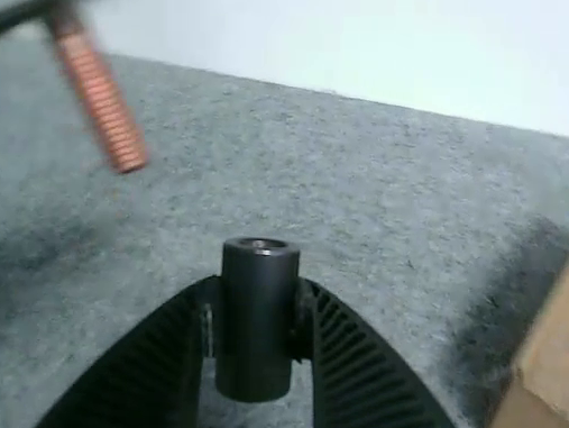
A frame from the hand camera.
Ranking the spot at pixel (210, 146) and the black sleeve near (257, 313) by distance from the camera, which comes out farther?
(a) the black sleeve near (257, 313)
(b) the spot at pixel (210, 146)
(b)
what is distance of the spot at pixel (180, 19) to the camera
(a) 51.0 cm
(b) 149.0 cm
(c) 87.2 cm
(a)
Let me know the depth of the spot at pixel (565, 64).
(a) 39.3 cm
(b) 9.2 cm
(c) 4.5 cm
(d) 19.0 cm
(a)
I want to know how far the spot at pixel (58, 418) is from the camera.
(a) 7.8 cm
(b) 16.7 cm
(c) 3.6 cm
(a)
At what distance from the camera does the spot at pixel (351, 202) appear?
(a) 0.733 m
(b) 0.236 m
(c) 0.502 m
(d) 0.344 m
(d)
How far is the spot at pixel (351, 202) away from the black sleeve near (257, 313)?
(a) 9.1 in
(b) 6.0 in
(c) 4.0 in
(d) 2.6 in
(a)
